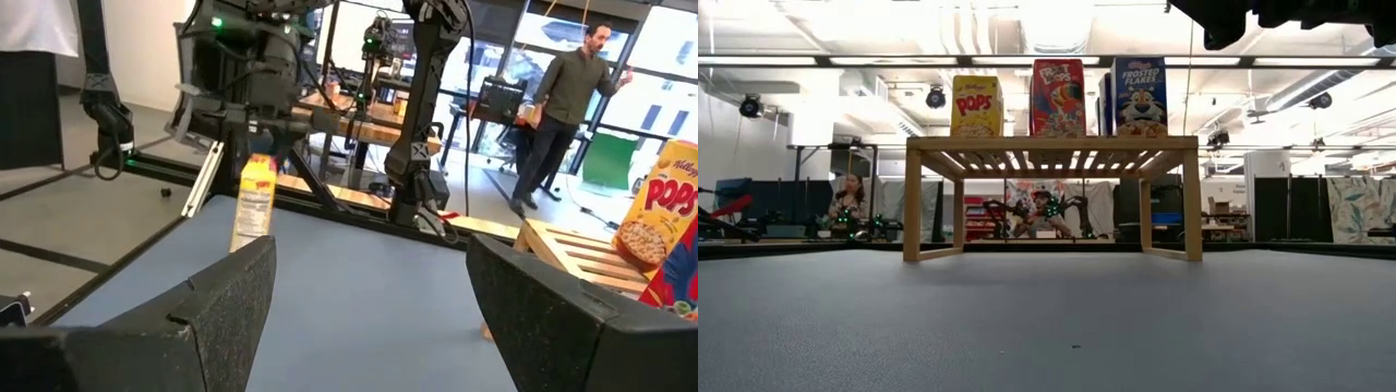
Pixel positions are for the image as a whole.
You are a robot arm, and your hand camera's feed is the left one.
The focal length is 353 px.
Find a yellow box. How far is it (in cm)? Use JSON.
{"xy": [255, 201], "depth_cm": 44.4}
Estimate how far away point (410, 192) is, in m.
0.665
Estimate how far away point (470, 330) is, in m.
0.475
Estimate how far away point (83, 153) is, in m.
2.802
